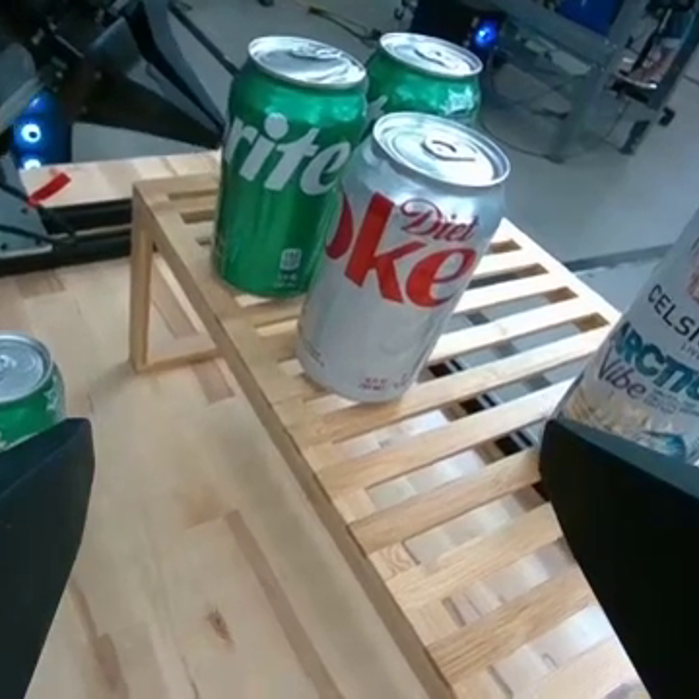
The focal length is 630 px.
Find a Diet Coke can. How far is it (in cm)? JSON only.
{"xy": [426, 171], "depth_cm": 22.6}
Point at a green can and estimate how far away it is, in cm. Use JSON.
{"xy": [298, 88], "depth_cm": 27.0}
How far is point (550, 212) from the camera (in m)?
2.655
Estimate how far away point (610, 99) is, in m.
3.313
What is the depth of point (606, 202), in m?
2.810
